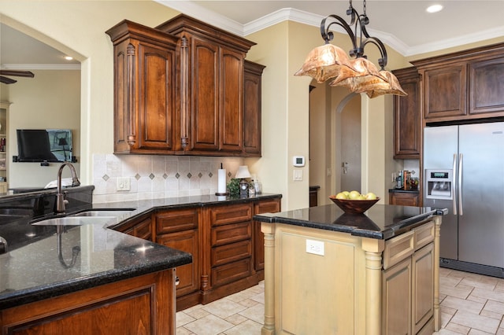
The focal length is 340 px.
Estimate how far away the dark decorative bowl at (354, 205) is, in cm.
226.4
